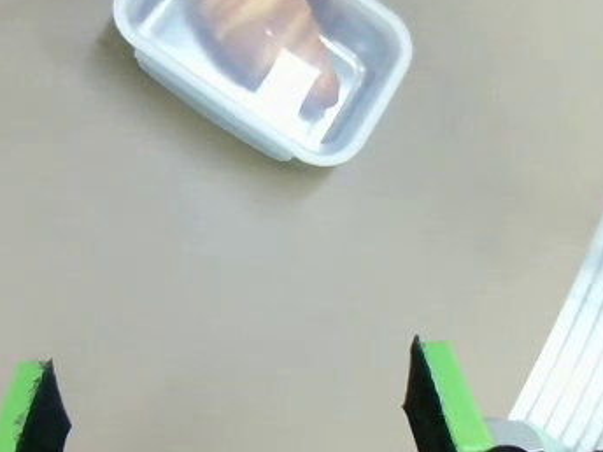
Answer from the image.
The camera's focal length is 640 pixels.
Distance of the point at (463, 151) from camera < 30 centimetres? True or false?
false
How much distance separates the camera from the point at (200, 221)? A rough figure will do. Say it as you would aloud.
forty-four centimetres
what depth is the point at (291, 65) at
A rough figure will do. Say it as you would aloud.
forty-five centimetres
